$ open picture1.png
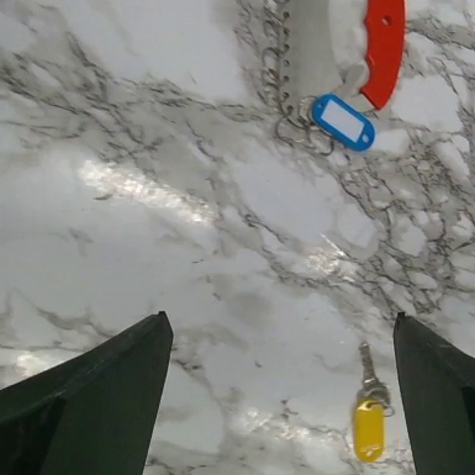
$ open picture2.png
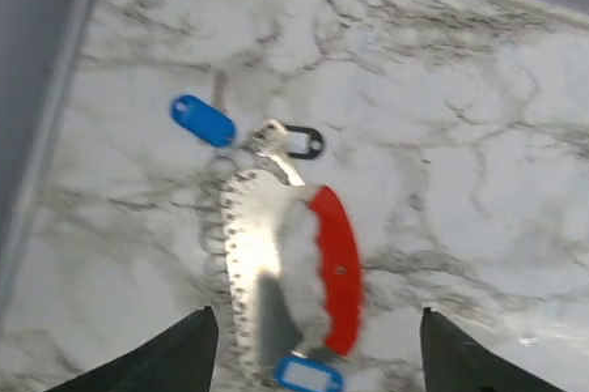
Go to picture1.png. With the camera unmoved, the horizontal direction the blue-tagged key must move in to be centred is left.
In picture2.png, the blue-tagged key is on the left.
